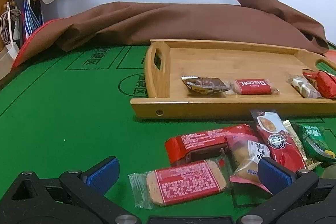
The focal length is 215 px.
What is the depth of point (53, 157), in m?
0.185
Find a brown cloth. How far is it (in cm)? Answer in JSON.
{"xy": [177, 19], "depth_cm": 47.9}
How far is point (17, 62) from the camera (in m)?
0.358
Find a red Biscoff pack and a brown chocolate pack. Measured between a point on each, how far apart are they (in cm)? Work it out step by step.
Red Biscoff pack: at (251, 87), depth ≈ 29.2 cm
Brown chocolate pack: at (205, 86), depth ≈ 26.3 cm
Offset across the image ≈ 6.7 cm
Depth offset = 29.2 − 26.3 = 2.9 cm
Distance = √(offset across the image² + depth offset²) = √(6.7² + 2.9²) = 7.3 cm
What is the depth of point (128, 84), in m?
0.323
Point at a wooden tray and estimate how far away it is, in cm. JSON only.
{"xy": [220, 60], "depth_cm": 39.8}
